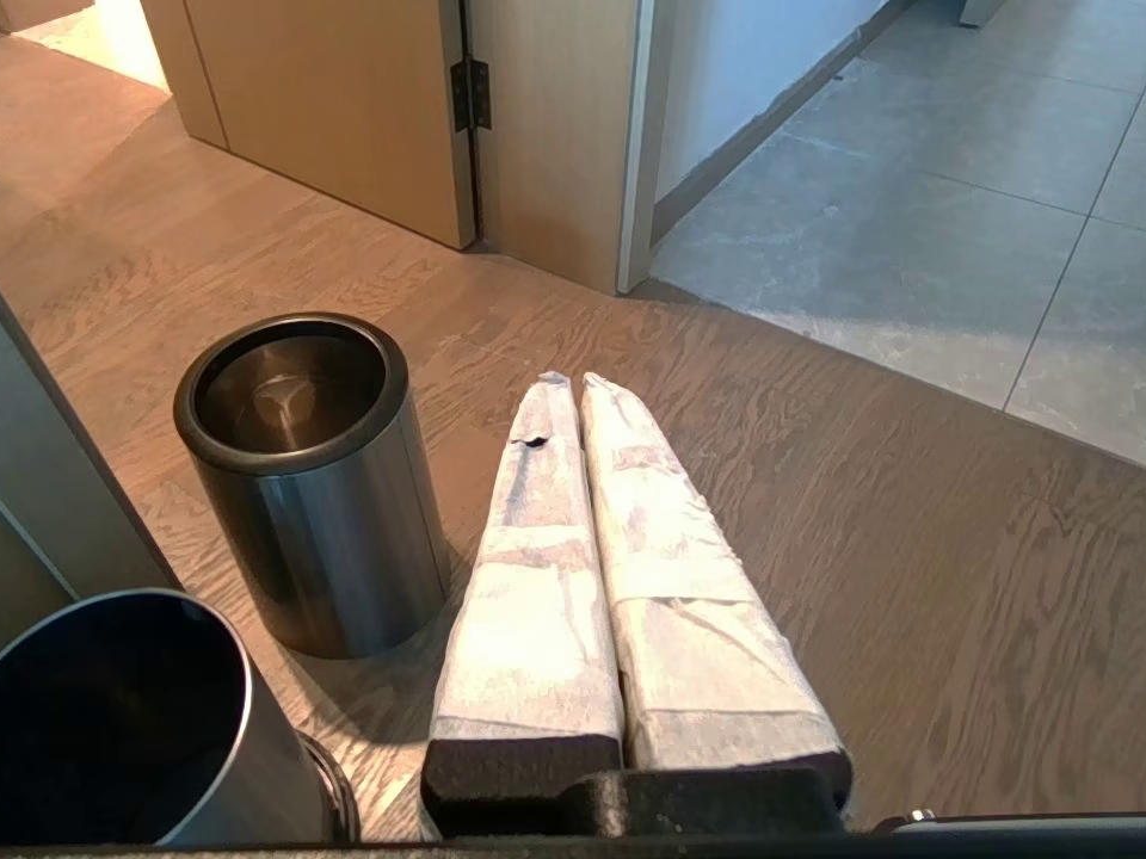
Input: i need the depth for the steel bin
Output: 64.0 cm.
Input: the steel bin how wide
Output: 19.5 cm.
